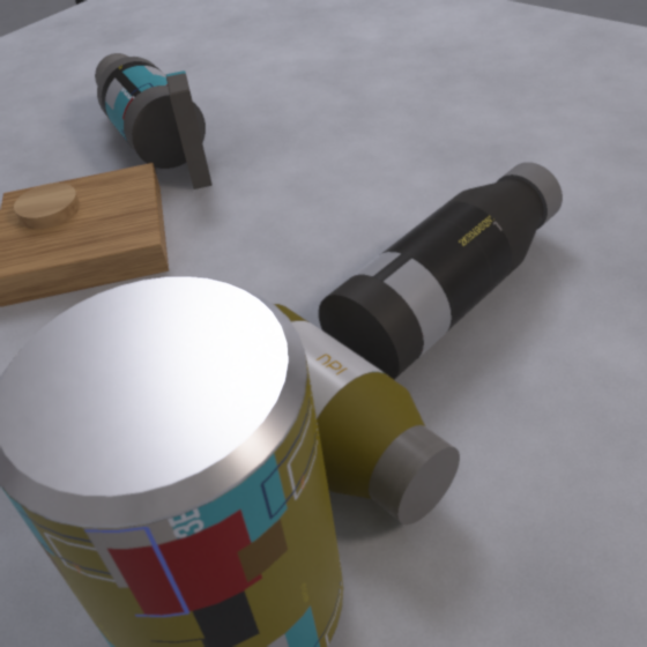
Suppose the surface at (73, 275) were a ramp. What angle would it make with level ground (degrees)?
Approx. 90°
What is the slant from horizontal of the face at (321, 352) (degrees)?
Approx. 13°
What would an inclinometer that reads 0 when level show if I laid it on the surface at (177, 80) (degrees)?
Approx. 0°
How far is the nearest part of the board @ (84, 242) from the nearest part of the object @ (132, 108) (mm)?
Approx. 14 mm
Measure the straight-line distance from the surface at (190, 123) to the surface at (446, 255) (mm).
Approx. 177 mm
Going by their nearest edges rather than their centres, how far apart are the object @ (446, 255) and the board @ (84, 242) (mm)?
Approx. 102 mm
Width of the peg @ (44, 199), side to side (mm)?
Approx. 32 mm
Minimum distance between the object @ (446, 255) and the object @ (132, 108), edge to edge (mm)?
Approx. 171 mm
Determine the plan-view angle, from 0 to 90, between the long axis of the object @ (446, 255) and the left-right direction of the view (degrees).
Approx. 47°
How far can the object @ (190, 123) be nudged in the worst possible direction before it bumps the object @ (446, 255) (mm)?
Approx. 143 mm
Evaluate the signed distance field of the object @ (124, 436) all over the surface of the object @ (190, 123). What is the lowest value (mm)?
Approx. 214 mm
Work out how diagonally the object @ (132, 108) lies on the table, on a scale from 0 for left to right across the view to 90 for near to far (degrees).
Approx. 60°
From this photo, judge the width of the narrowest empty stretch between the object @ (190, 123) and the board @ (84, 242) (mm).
Approx. 19 mm
